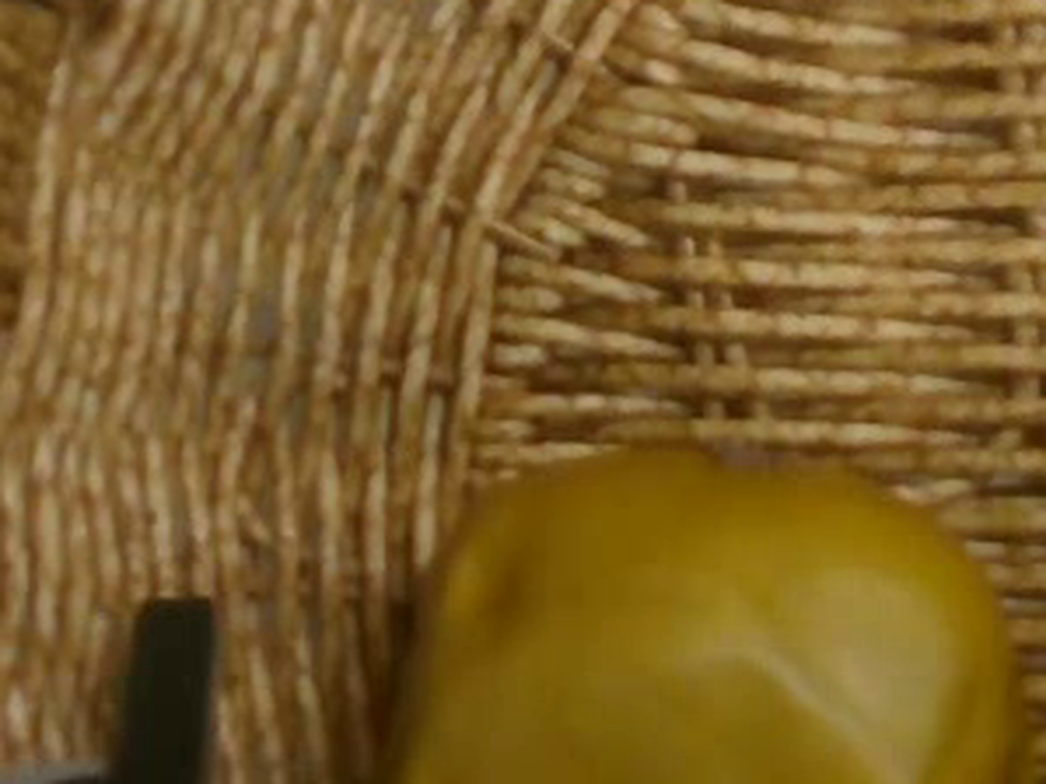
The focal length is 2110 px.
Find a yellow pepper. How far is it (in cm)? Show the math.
Position in the image: (715, 747)
Edge pixels: (397, 728), (1023, 728)
Span in the image = 1023 - 397 = 626 px
Physical span ~ 4.8 cm
Distance from the camera = focal length * physical span / span in the image = 2110 * 4.8 / 626 = 16.2 cm
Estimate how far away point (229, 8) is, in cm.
18.8
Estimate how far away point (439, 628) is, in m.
0.173
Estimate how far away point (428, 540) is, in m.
0.206
